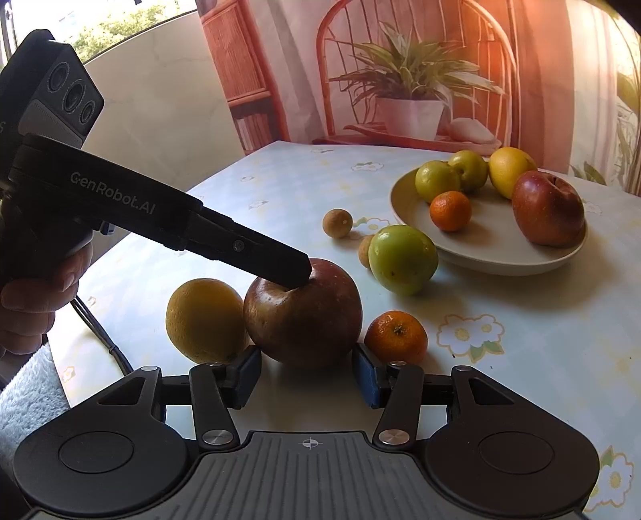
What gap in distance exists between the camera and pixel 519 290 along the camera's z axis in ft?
0.586

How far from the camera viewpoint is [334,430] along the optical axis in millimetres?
142

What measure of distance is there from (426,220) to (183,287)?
21.2 cm

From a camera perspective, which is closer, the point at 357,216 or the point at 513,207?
the point at 513,207

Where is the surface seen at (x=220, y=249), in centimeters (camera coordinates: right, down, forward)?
(-3.5, -1.2, 11.8)

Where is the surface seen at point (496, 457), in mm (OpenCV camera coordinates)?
(39, 37, 44)

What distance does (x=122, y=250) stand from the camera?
1.269 ft

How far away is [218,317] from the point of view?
170 millimetres

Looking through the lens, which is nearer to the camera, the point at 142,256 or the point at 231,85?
the point at 142,256

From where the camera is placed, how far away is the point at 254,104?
26.57 inches

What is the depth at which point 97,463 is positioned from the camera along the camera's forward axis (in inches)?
1.61

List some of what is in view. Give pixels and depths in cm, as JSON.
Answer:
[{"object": "mandarin", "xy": [396, 332], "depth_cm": 15.4}, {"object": "yellow fruit", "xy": [204, 320], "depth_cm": 16.7}]

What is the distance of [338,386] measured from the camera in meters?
0.163

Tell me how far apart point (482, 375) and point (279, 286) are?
86mm

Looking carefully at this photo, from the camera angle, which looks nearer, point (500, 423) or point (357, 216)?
point (500, 423)

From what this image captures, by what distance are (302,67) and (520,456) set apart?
2.322ft

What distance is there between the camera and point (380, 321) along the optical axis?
0.531ft

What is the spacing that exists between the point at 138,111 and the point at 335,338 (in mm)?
1043
